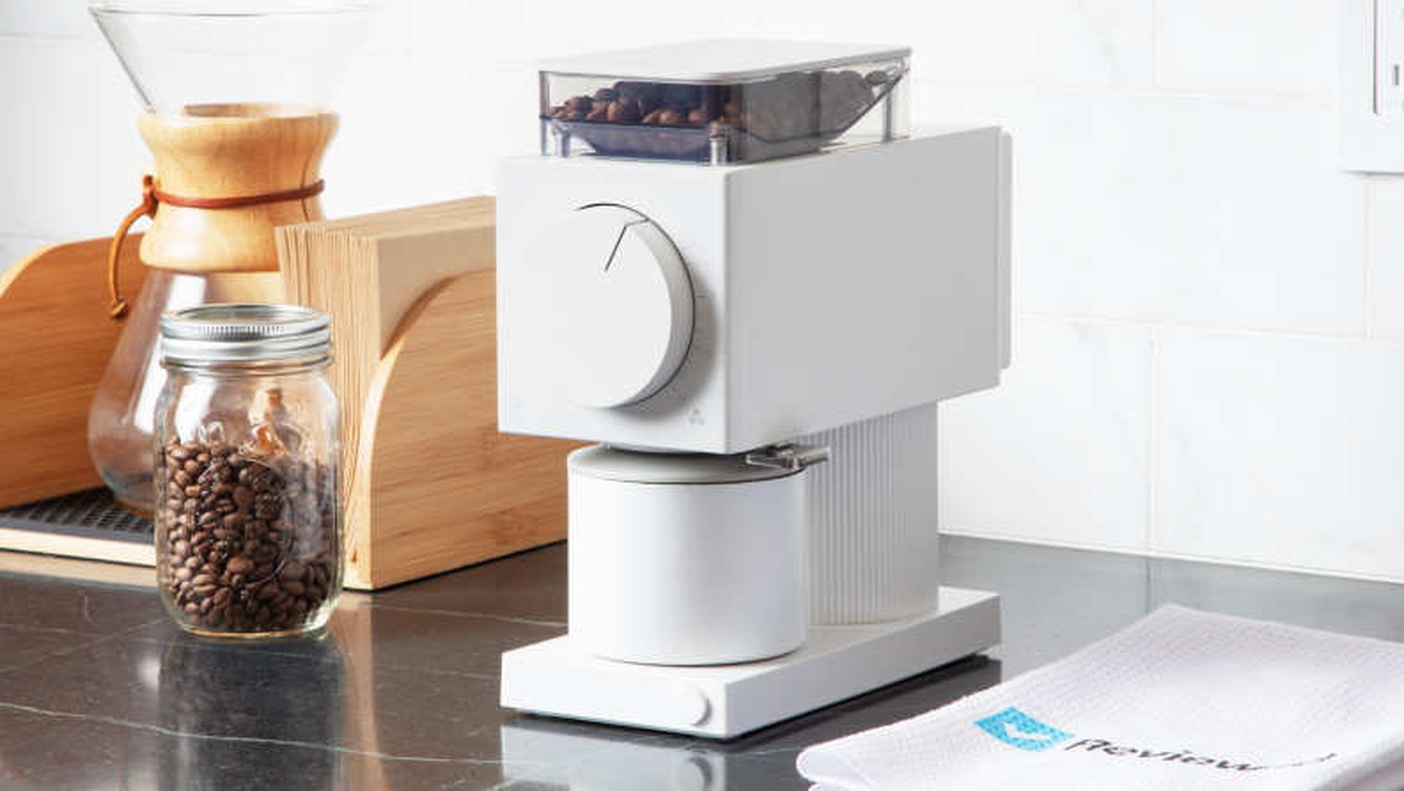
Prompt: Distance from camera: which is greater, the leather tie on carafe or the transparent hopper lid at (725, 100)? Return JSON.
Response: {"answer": "leather tie on carafe"}

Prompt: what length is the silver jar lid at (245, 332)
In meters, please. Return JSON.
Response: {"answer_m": 0.07}

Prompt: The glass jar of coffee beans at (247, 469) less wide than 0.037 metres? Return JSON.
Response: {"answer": false}

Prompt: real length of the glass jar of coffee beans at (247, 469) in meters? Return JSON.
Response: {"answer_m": 0.14}

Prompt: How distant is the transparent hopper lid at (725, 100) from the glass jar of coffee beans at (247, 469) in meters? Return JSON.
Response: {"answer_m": 0.28}

